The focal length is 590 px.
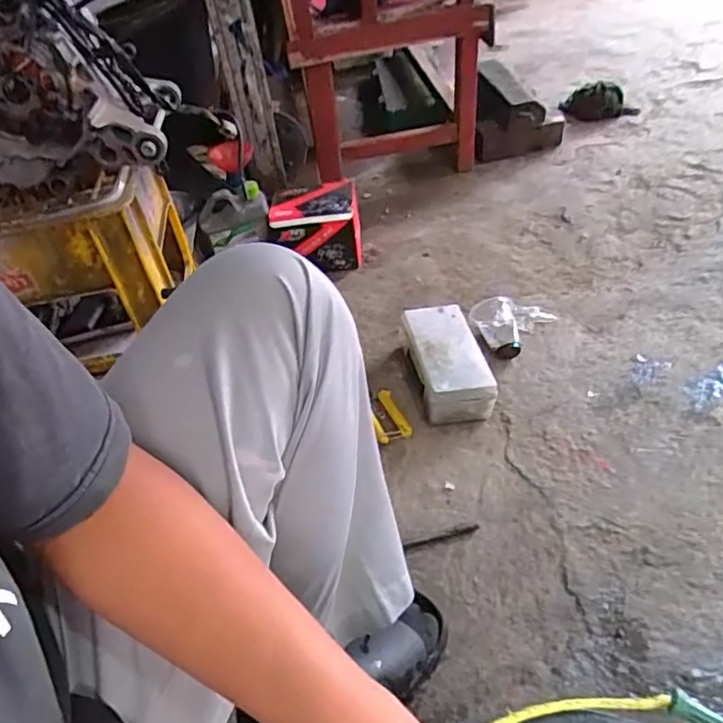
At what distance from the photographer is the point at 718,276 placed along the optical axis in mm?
1156

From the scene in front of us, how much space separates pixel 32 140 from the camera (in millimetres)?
666

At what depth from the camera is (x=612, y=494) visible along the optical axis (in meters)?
0.818

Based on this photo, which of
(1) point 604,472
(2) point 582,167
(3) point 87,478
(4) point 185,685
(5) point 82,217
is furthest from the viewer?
(2) point 582,167

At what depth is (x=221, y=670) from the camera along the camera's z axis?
30.8 centimetres

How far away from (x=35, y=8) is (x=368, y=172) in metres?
0.983

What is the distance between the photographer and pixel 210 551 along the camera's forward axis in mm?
327

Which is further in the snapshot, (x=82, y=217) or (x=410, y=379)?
(x=410, y=379)

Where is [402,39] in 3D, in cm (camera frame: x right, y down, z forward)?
(8.2, -70.2, 129.8)

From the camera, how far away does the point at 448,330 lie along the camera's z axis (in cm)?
96.3

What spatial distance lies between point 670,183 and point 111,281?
1.264m

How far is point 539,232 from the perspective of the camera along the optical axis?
50.23 inches

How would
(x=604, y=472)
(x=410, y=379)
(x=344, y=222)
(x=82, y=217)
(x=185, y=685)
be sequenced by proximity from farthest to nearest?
(x=344, y=222)
(x=410, y=379)
(x=604, y=472)
(x=82, y=217)
(x=185, y=685)

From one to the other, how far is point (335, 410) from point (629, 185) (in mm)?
1265

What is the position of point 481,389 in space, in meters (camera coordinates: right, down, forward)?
(0.166, 0.041, 0.868)

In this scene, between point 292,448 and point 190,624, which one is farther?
point 292,448

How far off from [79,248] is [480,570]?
65.3 centimetres

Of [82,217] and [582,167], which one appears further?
[582,167]

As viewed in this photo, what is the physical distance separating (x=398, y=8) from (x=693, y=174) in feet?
2.650

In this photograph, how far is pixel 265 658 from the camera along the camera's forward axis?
303 mm

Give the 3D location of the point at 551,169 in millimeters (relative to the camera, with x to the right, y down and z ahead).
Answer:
(471, -488, 1552)

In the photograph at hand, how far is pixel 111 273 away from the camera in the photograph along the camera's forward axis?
0.763m

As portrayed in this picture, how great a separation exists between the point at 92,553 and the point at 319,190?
3.419 ft
